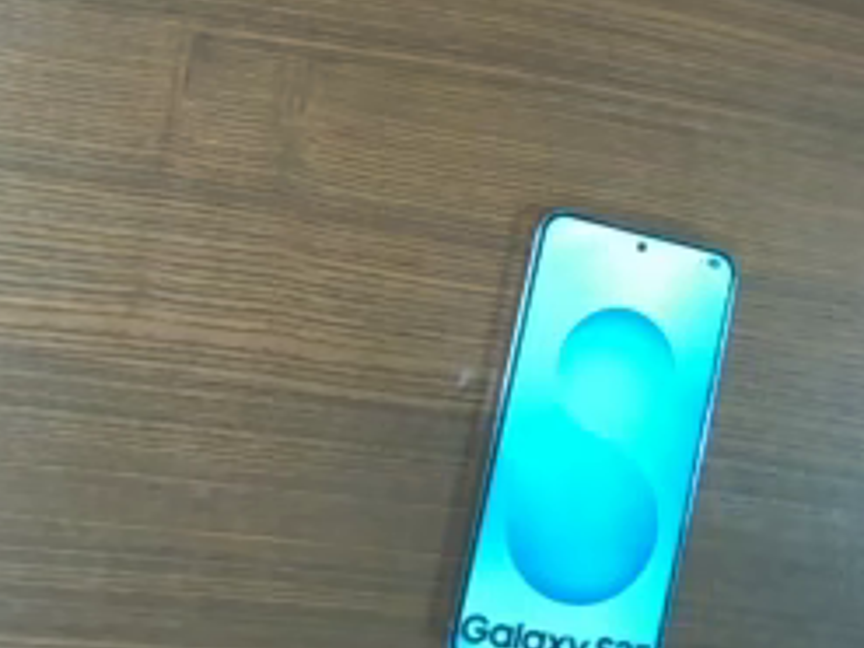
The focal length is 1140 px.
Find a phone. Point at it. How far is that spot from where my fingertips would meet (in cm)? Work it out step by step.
Where the fingertips would meet: at (375, 598), depth ≈ 9.5 cm
Phone: at (631, 292), depth ≈ 36.8 cm
Ahead = object depth - fingertip depth = 36.8 - 9.5 = 27.3 cm
Right of the fingertips ≈ 8.0 cm
Down from the fingertips ≈ -0.3 cm
Distance = sqrt(ahead^2 + right^2 + down^2) = sqrt(27.3^2 + 8.0^2 + (-0.3)^2) = 28.4 cm
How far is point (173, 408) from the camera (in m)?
0.34
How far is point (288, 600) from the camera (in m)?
0.35
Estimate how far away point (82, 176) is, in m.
0.34
